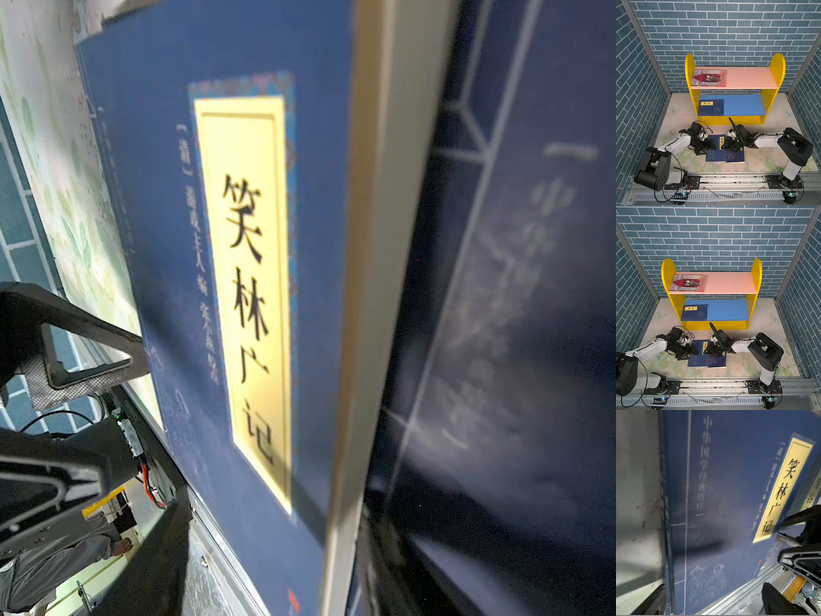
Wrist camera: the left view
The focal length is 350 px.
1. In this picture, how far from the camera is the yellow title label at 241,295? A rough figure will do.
3 inches
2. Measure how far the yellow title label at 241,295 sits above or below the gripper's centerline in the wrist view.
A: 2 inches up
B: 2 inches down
A
